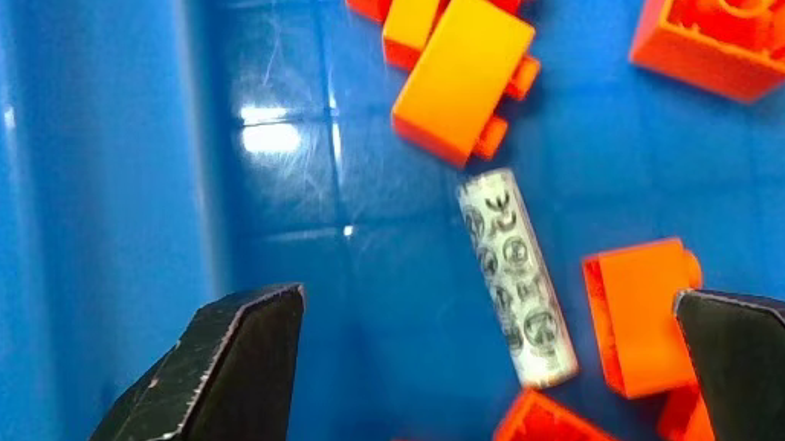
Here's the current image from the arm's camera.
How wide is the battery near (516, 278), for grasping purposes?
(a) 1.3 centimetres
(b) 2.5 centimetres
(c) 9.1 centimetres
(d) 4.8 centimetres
a
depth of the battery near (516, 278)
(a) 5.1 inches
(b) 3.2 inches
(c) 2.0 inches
a
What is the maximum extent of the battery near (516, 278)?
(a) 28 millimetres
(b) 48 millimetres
b
